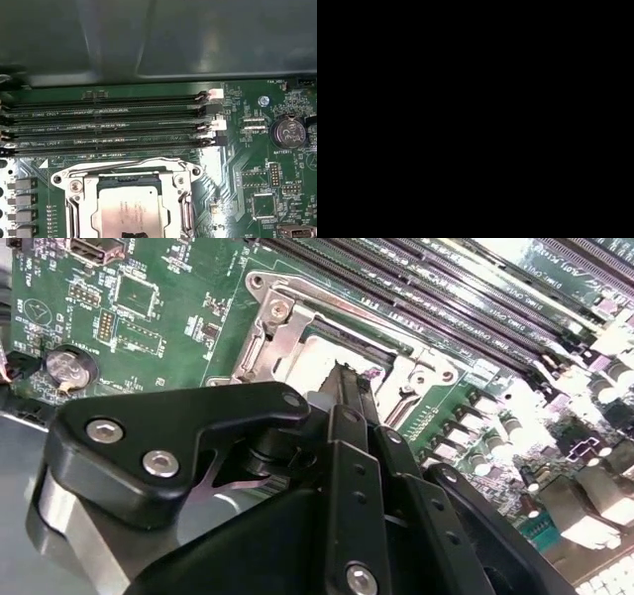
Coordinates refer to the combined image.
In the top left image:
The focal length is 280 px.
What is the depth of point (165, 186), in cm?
18.3
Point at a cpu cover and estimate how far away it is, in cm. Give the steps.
Pixel: (127, 176)
Endpoints: (65, 217), (192, 213)
Size in the image = sqrt((192 - 65)**2 + (217 - 213)**2) = 127 px
True size ~ 8.3 cm
Depth = focal length * true size / size in the image = 280 * 8.3 / 127 = 18.3 cm
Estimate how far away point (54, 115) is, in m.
0.19
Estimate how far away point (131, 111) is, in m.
0.19
